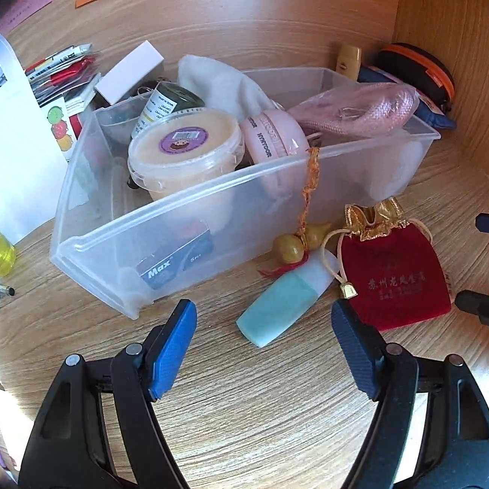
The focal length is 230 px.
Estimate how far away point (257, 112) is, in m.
0.162
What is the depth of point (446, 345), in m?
0.113
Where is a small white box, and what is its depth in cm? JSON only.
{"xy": [142, 65], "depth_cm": 15.4}
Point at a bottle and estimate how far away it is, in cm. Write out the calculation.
Position in the image: (292, 294)
Edges: (273, 283), (303, 314)
Apparent span = √((303 - 273)² + (314 - 283)²) = 43 px
Physical span ≈ 2.4 cm
Depth = focal length · physical span / apparent span = 230 · 2.4 / 43 = 12.8 cm
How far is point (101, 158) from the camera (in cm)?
14.4
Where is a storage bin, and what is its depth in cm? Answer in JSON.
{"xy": [133, 250], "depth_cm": 8.5}
